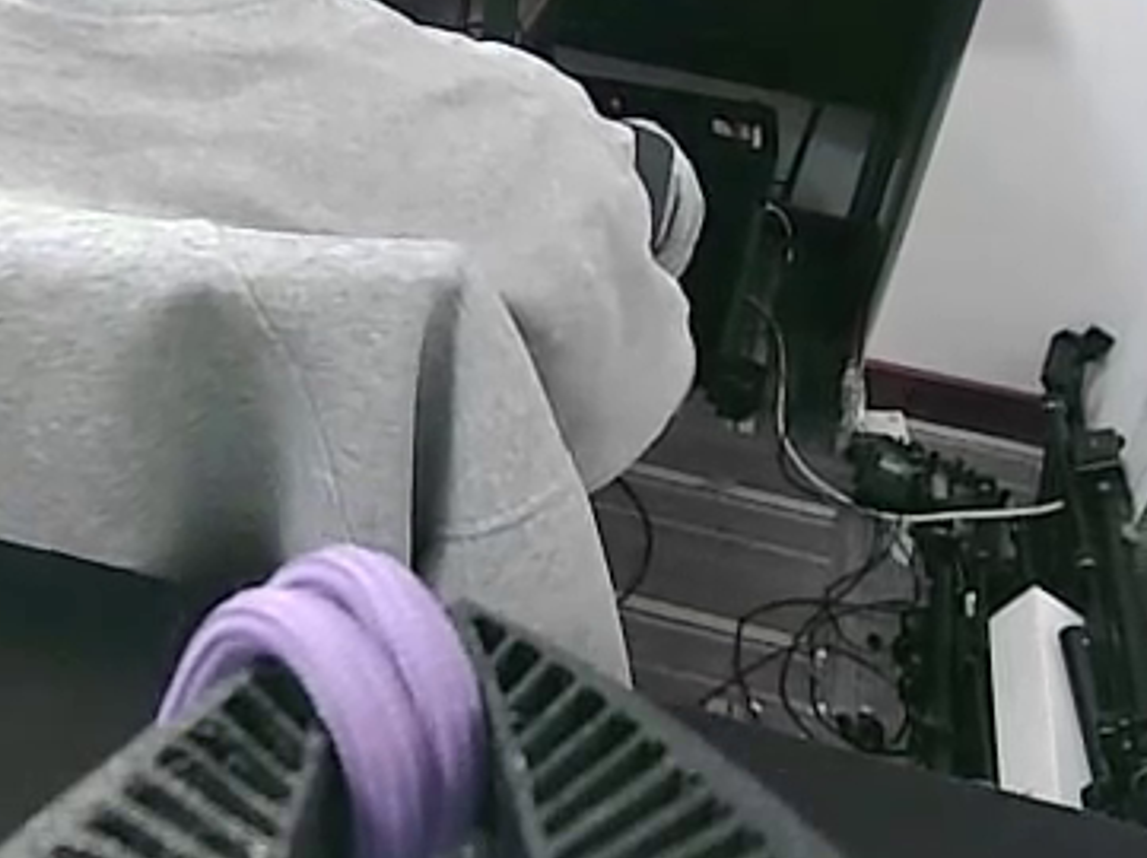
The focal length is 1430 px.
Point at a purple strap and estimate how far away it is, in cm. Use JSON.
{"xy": [347, 618], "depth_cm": 12.4}
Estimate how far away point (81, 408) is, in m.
0.53
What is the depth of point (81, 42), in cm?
52.7
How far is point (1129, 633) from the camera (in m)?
1.36
